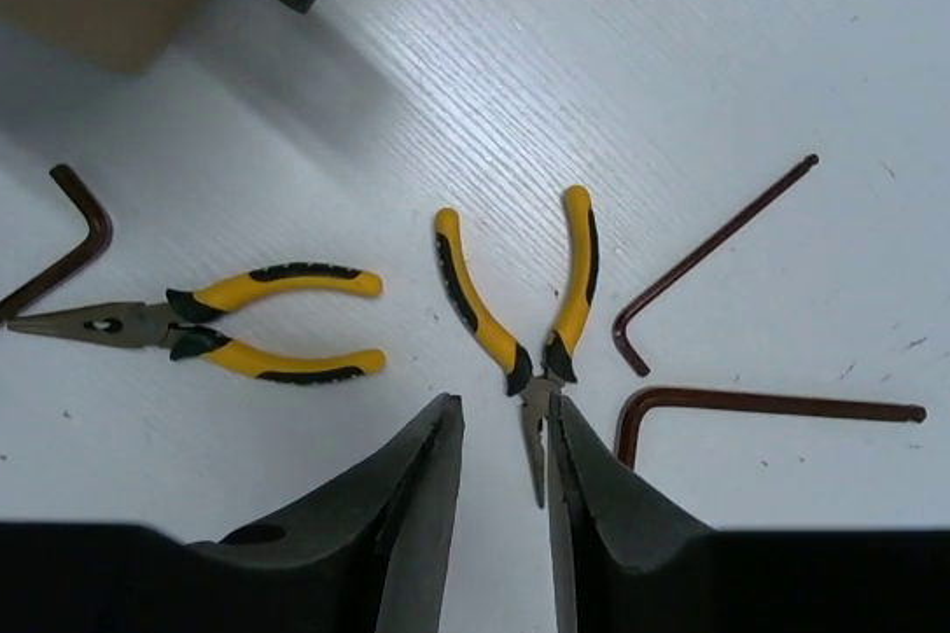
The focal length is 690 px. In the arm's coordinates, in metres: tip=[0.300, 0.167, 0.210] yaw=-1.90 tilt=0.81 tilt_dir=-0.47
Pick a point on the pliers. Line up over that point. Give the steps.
Pliers: at (172, 324)
Going straight down, the gripper lands at: (459, 332)
Gap right in the picture ≈ -0.133 m
Gap up in the picture ≈ 0.004 m
Picture right, in the arm's axes = (cos(yaw), sin(yaw)) = (cos(-1.90), sin(-1.90)) = (-0.323, -0.946)
Picture up, in the arm's axes = (-sin(yaw), cos(yaw)) = (0.946, -0.323)
Move = gap right * picture right + gap up * picture up = -0.133 * (-0.323, -0.946) + 0.004 * (0.946, -0.323) = (0.047, 0.125) m
Goal = tip + move = (0.300, 0.167) + (0.047, 0.125) = (0.347, 0.292) m
Distance to move = sqrt(0.047^2 + 0.125^2) = 0.134 m
Already lined up (within 0.02 m)? 0.134 >= 0.02, so no
